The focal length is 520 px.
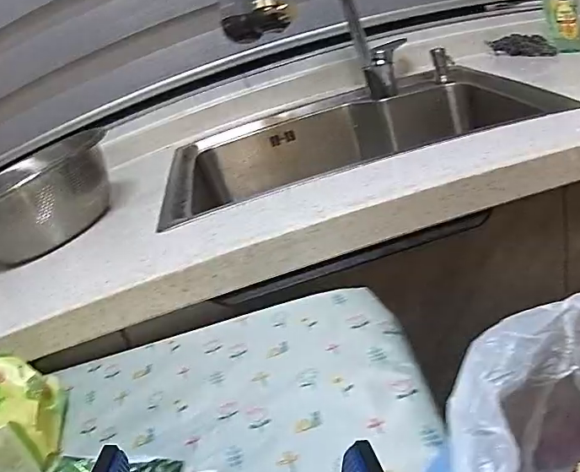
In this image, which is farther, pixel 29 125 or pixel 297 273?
pixel 29 125

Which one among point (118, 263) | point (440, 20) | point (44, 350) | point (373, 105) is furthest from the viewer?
point (440, 20)

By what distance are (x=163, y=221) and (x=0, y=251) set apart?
25.8 centimetres

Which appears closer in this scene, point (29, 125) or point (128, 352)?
point (128, 352)

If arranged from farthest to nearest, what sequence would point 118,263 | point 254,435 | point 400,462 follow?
point 118,263
point 254,435
point 400,462

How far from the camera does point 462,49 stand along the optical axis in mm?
1013

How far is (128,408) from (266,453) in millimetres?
154

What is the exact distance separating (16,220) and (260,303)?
36.7 cm

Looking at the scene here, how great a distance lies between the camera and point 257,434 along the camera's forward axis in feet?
1.162

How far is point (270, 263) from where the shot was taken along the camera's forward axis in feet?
1.631

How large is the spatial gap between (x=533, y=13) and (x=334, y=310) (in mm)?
954

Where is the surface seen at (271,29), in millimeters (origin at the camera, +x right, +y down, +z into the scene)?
(-20, -289, 688)

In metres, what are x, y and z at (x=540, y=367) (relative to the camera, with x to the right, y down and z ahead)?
(0.171, 0.081, 0.316)

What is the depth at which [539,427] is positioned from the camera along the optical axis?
0.359 meters

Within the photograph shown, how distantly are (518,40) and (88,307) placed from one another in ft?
3.006

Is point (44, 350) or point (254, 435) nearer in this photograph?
point (254, 435)

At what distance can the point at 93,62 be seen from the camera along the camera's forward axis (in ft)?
3.169

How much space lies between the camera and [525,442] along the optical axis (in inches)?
14.33

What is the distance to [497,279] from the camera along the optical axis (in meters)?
0.558

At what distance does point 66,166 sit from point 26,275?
0.505ft

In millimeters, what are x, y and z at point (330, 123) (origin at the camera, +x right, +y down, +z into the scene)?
(76, -209, 956)

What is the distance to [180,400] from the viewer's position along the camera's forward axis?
0.413 metres

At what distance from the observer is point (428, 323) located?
0.566 m
